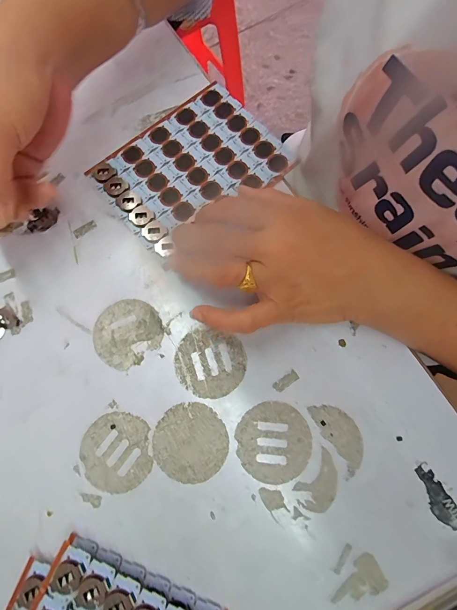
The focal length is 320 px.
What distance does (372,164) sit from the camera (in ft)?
0.724

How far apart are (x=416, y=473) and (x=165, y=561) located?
0.604 feet

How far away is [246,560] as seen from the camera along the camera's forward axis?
0.220m

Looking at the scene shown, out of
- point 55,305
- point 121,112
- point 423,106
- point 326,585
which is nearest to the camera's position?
point 423,106

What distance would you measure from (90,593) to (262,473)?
0.128m

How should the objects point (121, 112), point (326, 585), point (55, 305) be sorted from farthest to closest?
point (121, 112) > point (55, 305) > point (326, 585)

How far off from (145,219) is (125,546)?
242mm

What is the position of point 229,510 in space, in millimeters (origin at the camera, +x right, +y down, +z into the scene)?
(1, 144, 228)

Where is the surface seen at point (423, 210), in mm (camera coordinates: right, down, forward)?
(123, -59, 204)

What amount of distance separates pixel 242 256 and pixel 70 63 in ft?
0.582

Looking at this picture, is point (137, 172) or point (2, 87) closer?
point (2, 87)

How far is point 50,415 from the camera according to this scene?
0.802 ft

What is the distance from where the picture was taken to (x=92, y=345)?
9.98 inches

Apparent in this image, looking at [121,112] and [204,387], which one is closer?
[204,387]

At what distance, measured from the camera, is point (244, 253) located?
21.8 centimetres

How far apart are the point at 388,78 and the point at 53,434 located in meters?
0.321

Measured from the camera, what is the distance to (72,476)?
23.3 centimetres

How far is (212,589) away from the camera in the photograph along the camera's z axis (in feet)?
0.708

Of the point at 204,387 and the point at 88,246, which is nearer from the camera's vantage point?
the point at 204,387

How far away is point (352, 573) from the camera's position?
0.708ft

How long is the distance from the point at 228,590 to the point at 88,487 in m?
0.118

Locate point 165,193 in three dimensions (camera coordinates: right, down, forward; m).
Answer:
(-0.054, -0.096, 0.279)

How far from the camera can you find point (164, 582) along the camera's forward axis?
21.5 cm
